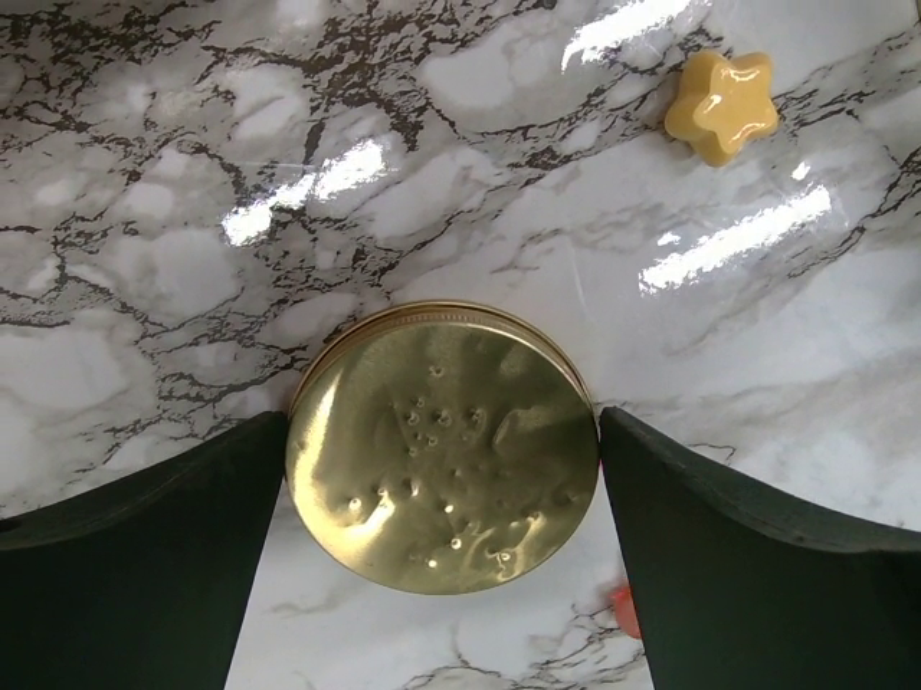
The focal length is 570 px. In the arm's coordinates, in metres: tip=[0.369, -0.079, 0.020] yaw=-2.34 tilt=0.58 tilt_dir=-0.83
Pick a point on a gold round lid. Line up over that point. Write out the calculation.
Gold round lid: at (442, 442)
Spot straight below the gripper: (440, 422)
Offset right in the image ~ 0.000 m
Offset up in the image ~ 0.001 m
Image right, in the arm's axes = (cos(yaw), sin(yaw)) = (cos(-2.34), sin(-2.34)) = (-0.696, -0.718)
Image up, in the arm's axes = (-sin(yaw), cos(yaw)) = (0.718, -0.696)
Move = offset right * image right + offset up * image up = 0.000 * (-0.696, -0.718) + 0.001 * (0.718, -0.696) = (0.001, -0.001) m
Goal = tip + move = (0.369, -0.079) + (0.001, -0.001) = (0.370, -0.080) m
Distance to move = sqrt(0.001**2 + (-0.001)**2) = 0.001 m
Lined up to begin with (within 0.02 m)? 0.001 < 0.02, so yes
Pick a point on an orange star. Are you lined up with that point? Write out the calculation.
Orange star: at (724, 108)
Spot straight below the gripper: (440, 422)
Offset right in the image ~ 0.060 m
Offset up in the image ~ 0.076 m
Image right, in the arm's axes = (cos(yaw), sin(yaw)) = (cos(-2.34), sin(-2.34)) = (-0.696, -0.718)
Image up, in the arm's axes = (-sin(yaw), cos(yaw)) = (0.718, -0.696)
Move = offset right * image right + offset up * image up = 0.060 * (-0.696, -0.718) + 0.076 * (0.718, -0.696) = (0.013, -0.096) m
Goal = tip + move = (0.369, -0.079) + (0.013, -0.096) = (0.382, -0.175) m
Distance to move = sqrt(0.013**2 + (-0.096)**2) = 0.097 m
Lined up (within 0.02 m)? 0.097 >= 0.02, so no
